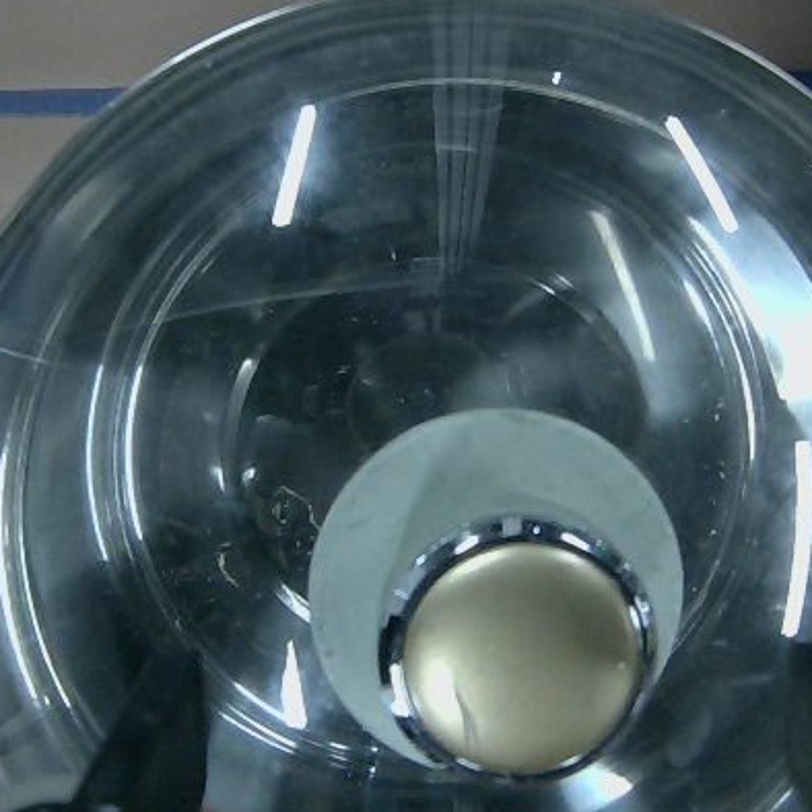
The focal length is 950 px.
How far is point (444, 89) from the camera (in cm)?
21.2
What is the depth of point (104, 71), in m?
0.32
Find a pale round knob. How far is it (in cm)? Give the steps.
Position in the image: (520, 662)
Endpoints: (408, 696), (635, 621)
Apparent size = sqrt((635 - 408)**2 + (696 - 621)**2) = 239 px
Physical size ~ 3.7 cm
Distance = focal length * physical size / apparent size = 950 * 3.7 / 239 = 14.7 cm
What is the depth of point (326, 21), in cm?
19.7
